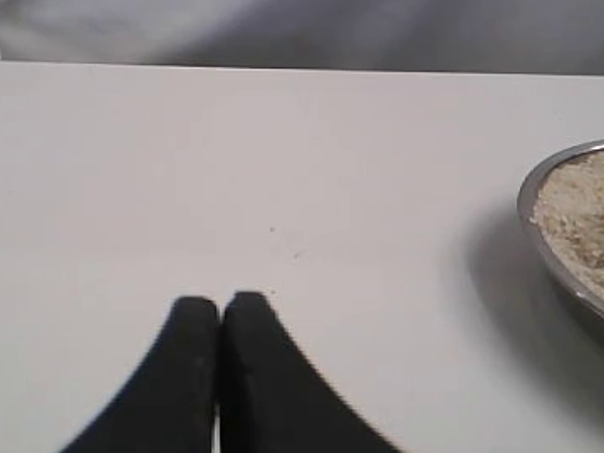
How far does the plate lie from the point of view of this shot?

0.39 m

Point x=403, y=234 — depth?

0.48 m

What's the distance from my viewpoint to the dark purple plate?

not in the image

